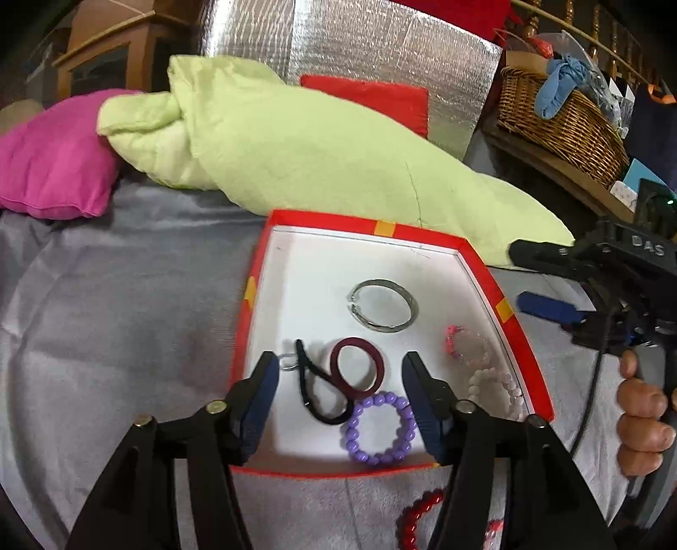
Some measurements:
1. I'd like the distance from the camera to the point at (287, 397). No need to be exact. Use a full sentence.
In this image, the depth of the point at (287, 397) is roughly 173 millimetres.
2. how far away is the point at (229, 333) from the camera in this shot
No need to be exact. Use a full sentence.
The point at (229, 333) sits 203 millimetres from the camera.
3. i need the depth for the point at (326, 453)
No need to be exact. Use a full sentence.
The point at (326, 453) is at a depth of 149 millimetres.
4. I want the one farther from the camera, the point at (483, 163) or the point at (245, 177). Use a full sentence.
Of the point at (483, 163) and the point at (245, 177), the one with the larger depth is the point at (483, 163).
5. Checking: how far is the point at (271, 303) from my camera right now? No need to be exact. Use a full sentence.
The distance between the lens and the point at (271, 303) is 229 millimetres.
6. Find the distance between the point at (149, 384) and the camera. No need to be exact. Use a full sentence.
The camera's distance to the point at (149, 384) comes out to 151 millimetres.
